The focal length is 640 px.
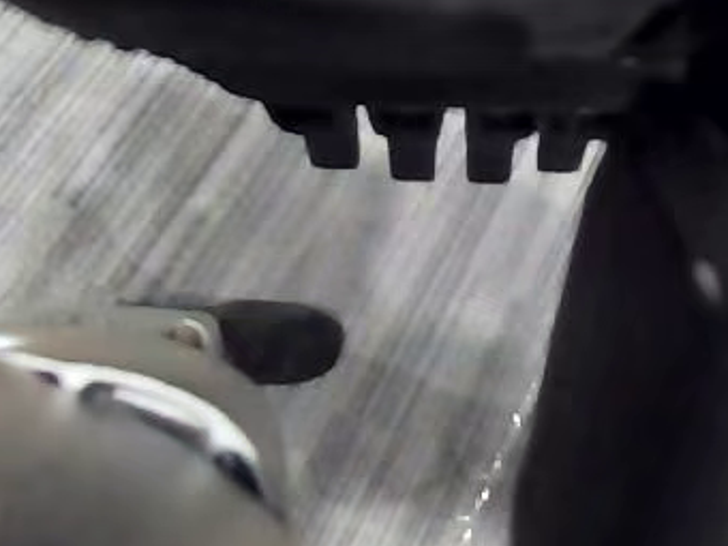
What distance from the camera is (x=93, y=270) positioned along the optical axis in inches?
22.77

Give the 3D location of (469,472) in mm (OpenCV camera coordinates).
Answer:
(105, 193, 632)

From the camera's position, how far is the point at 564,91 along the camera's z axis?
0.197ft

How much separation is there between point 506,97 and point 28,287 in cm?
58.1

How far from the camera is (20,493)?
15.0cm

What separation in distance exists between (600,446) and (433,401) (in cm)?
57.7

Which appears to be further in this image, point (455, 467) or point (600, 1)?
point (455, 467)

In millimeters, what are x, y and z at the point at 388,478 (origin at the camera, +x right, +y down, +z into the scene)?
(26, 190, 616)

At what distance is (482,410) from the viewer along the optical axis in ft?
2.083

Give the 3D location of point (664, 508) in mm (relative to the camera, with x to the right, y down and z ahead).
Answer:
(24, 19, 50)

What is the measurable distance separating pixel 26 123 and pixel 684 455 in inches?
24.31

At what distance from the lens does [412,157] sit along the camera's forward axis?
15.1cm

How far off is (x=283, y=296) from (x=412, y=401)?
157 mm

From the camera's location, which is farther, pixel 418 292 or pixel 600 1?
pixel 418 292

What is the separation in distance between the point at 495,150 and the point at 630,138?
0.245ft

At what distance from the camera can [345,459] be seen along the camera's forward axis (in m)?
0.607

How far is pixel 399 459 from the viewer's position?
617mm

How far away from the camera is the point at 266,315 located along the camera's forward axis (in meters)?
0.551

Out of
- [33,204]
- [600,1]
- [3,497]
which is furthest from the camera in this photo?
[33,204]

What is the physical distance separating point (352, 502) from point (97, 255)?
0.309 m

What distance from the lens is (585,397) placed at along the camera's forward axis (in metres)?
0.062

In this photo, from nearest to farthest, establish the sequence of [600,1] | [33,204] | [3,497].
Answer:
[600,1]
[3,497]
[33,204]

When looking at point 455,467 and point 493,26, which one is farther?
point 455,467
